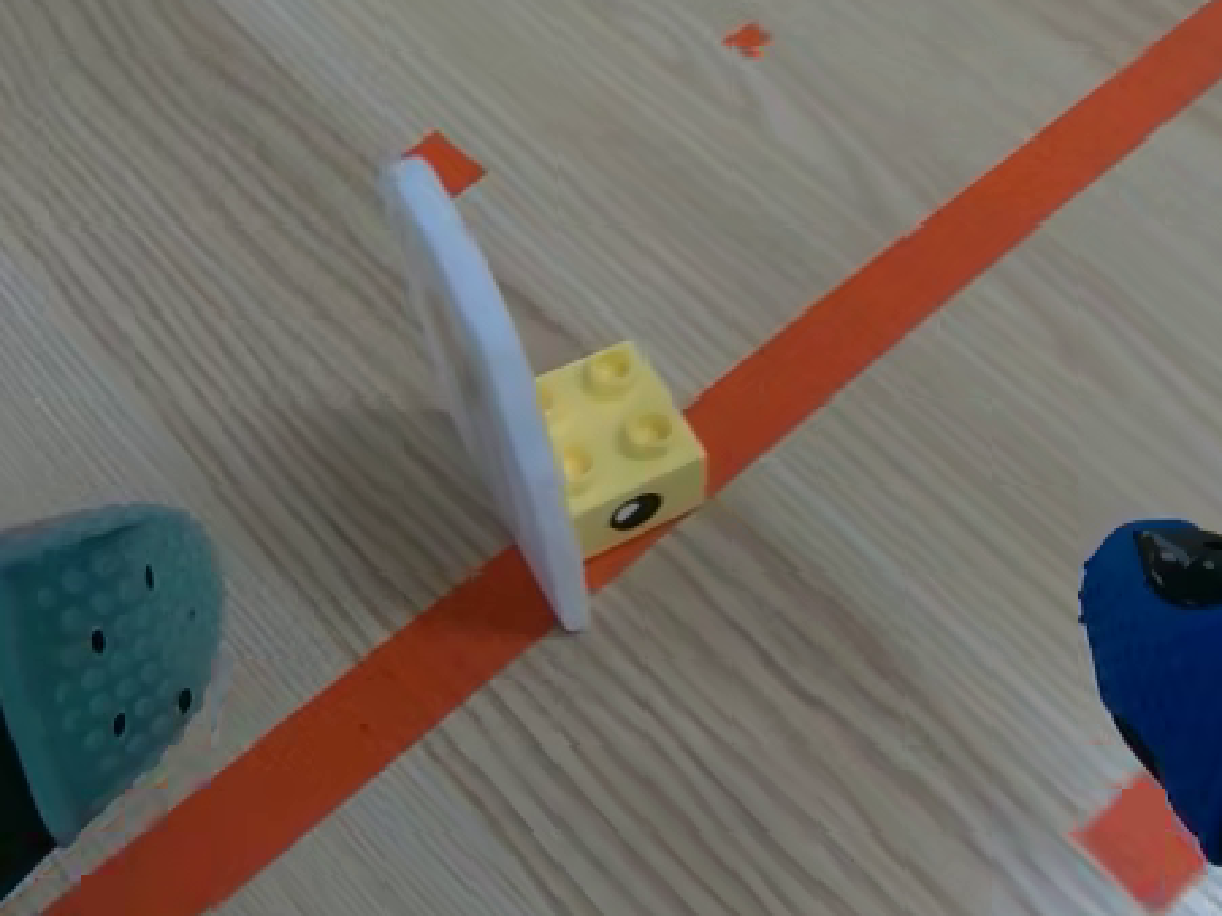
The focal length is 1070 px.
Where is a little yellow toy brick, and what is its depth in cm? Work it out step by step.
Position in the image: (616, 434)
Opposite edges: (587, 358), (653, 527)
Span in the image = sqrt((653 - 587)^2 + (527 - 358)^2) = 181 px
Real span: about 3.5 cm
Depth = focal length * real span / span in the image = 1070 * 3.5 / 181 = 20.7 cm
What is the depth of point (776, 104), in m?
0.267
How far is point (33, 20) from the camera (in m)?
0.276
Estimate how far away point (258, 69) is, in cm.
27.0
